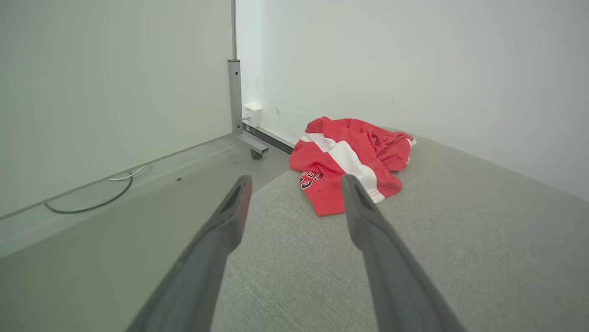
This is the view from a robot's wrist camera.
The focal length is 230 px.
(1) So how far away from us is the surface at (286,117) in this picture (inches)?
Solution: 35.6in.
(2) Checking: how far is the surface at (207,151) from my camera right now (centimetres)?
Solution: 90.7cm.
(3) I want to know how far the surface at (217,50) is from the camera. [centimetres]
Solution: 71.1cm.
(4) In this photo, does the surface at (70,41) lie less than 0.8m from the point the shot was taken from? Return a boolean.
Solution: True
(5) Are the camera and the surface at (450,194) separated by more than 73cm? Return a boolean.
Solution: False
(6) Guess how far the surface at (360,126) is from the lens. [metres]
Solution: 0.410m.
